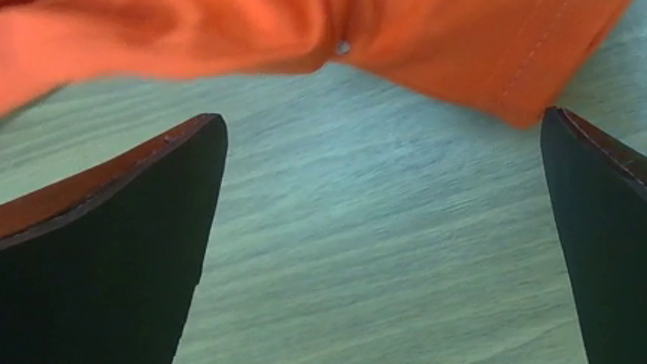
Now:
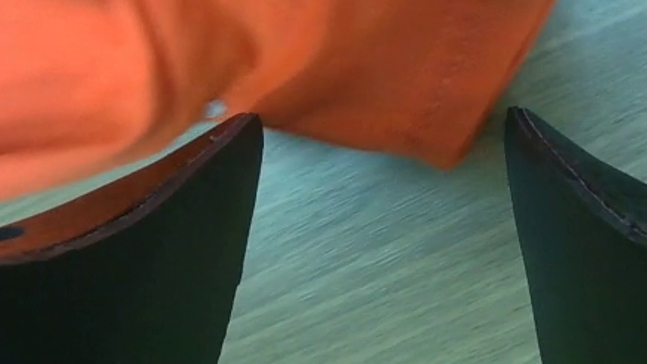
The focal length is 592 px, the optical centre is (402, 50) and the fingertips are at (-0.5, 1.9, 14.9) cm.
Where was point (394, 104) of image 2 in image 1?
[485, 68]
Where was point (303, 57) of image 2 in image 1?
[414, 18]
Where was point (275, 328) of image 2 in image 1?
[348, 254]
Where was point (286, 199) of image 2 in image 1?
[379, 141]
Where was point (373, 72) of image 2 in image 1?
[470, 38]
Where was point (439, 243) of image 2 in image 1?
[502, 200]
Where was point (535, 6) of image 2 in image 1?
[615, 1]
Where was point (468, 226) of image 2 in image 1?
[530, 187]
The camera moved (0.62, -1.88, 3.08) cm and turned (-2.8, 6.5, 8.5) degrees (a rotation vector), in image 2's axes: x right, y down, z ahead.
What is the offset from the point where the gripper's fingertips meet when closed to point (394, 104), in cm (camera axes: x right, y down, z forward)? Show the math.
Same point in image 1: (485, 68)
Lens distortion: small
Without the rotation = (485, 68) rotated by (2.8, -6.5, -8.5) degrees = (417, 32)
Disparity in y = 32 - 104 = -72 px
Pixels from centre = 32 - 50 = -18 px
Depth = (focal length * move down - pixels from centre * move ahead) / disparity = (592 * (-1.88) - (-18) * 3.08) / (-72) = (-1112.96 - (-55.44)) / (-72) = -1057.52 / (-72) = 14.7 cm
Right of the camera = (x - centre x) * depth / focal length = (394 - 402) * 14.7 / 592 = -0.2 cm
Down from the camera = (y - centre y) * depth / focal length = (104 - 50) * 14.7 / 592 = 1.3 cm
From the fingertips = (right, down, depth) - fingertips = (-0.2, 1.3, 14.7) - (-0.5, 1.9, 14.9) = (0.3, -0.6, -0.2) cm
Would the fingertips close on that exact spot? yes
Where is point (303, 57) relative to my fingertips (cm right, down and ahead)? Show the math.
Same point in image 1: (414, 18)
Lens distortion: small
Without the rotation = (414, 18) rotated by (2.8, -6.5, -8.5) degrees = (340, -8)
Disparity in y = -8 - 57 = -65 px
Pixels from centre = -8 - 50 = -58 px
Depth = (focal length * move down - pixels from centre * move ahead) / disparity = (592 * (-1.88) - (-58) * 3.08) / (-65) = (-1112.96 - (-178.64)) / (-65) = -934.32 / (-65) = 14.4 cm
Right of the camera = (x - centre x) * depth / focal length = (303 - 402) * 14.4 / 592 = -2.4 cm
Down from the camera = (y - centre y) * depth / focal length = (57 - 50) * 14.4 / 592 = 0.2 cm
From the fingertips = (right, down, depth) - fingertips = (-2.4, 0.2, 14.4) - (-0.5, 1.9, 14.9) = (-1.9, -1.7, -0.5) cm
Would the fingertips close on that exact spot? maybe
